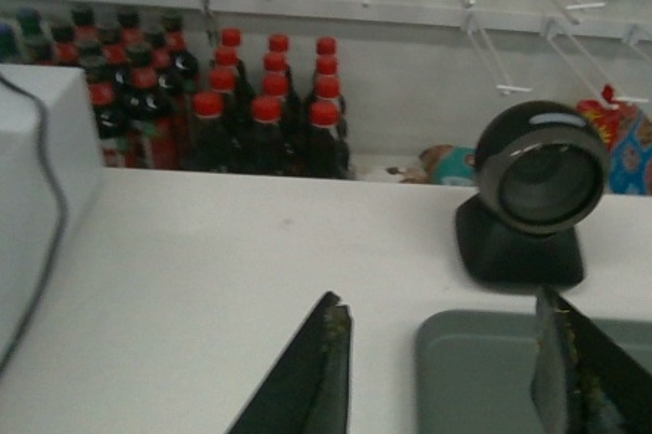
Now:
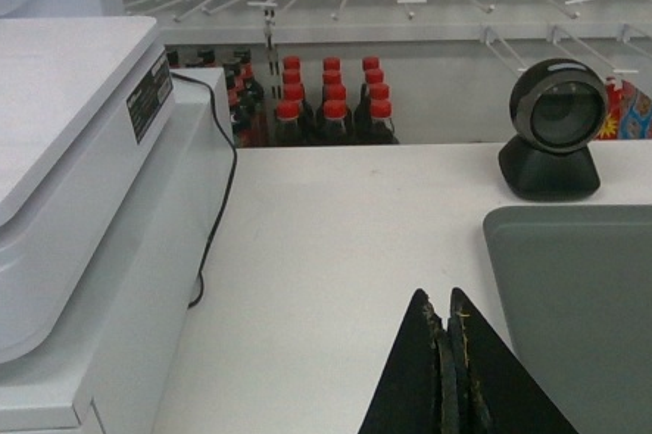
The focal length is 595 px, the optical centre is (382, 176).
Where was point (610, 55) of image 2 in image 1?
[611, 58]
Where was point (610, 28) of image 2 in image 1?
[615, 27]
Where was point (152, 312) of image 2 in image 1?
out of view
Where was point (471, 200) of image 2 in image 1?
[409, 281]
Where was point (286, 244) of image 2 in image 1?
[134, 343]
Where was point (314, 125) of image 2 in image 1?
[245, 123]
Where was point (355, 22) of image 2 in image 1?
out of view
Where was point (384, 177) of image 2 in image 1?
[300, 232]
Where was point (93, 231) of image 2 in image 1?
out of view
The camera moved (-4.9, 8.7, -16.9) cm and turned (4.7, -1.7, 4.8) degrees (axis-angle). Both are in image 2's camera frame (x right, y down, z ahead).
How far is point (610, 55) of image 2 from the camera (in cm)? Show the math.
In image 1: (611, 58)
Lens distortion: small
With the camera's turn undone = (611, 58) rotated by (-4.7, 1.7, -4.8) degrees = (619, 88)
Shift in y = 88 - 55 = 33 px
Pixels from centre = 88 - 176 = -88 px
Depth = (focal length * move down - pixels from centre * move ahead) / shift = (595 * 8.7 - (-88) * (-16.9)) / 33 = (5176.5 - 1487.2) / 33 = 3689.3 / 33 = 111.8 cm
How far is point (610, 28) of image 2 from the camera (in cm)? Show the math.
In image 1: (615, 27)
Lens distortion: small
With the camera's turn undone = (615, 27) rotated by (-4.7, 1.7, -4.8) degrees = (620, 57)
Shift in y = 57 - 28 = 29 px
Pixels from centre = 57 - 176 = -119 px
Depth = (focal length * move down - pixels from centre * move ahead) / shift = (595 * 8.7 - (-119) * (-16.9)) / 29 = (5176.5 - 2011.1) / 29 = 3165.4 / 29 = 109.2 cm
